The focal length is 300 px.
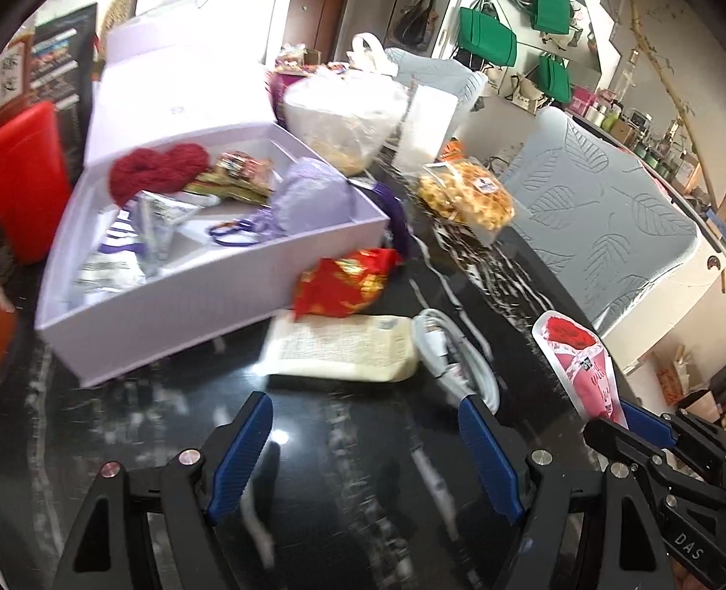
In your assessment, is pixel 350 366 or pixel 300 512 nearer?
pixel 300 512

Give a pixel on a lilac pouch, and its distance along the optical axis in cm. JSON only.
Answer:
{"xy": [316, 192], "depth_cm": 19.9}

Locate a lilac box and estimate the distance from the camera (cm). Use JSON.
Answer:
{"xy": [208, 299], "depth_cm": 14.7}

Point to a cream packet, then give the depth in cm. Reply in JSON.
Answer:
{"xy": [340, 347], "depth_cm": 16.3}

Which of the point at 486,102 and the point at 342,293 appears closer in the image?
the point at 342,293

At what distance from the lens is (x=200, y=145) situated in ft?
0.78

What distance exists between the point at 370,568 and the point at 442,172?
34.4cm

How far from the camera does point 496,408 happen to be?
0.547 ft

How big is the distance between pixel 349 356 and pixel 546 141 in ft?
2.11

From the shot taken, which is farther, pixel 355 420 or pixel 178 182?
pixel 178 182

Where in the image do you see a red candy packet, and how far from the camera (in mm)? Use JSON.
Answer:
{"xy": [345, 286], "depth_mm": 164}

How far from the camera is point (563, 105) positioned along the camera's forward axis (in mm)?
1697

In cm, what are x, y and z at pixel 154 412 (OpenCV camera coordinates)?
(-11.6, 6.3, 12.7)

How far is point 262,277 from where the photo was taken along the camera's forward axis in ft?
0.53

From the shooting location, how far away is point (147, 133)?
0.721ft

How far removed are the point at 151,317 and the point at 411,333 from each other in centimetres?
14.4

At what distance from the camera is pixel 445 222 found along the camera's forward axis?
32.1 centimetres

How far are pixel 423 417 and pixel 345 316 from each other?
0.08 m

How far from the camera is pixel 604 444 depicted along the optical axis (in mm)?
101

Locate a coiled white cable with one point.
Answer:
(452, 357)

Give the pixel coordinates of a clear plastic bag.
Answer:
(345, 119)

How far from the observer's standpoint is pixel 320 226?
0.21 m

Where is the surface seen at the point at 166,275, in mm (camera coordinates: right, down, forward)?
(-94, -11, 121)
